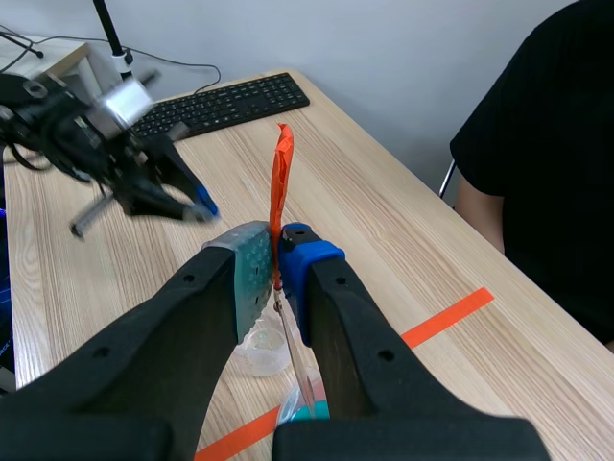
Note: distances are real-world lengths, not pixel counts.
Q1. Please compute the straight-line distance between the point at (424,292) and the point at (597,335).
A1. 12.2 inches.

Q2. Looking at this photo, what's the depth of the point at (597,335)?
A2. 22.2 inches.

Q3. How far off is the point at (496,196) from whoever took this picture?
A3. 24.6 inches.

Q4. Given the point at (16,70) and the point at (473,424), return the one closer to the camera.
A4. The point at (473,424).

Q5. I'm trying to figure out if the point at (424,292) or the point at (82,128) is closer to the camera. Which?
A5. The point at (82,128).

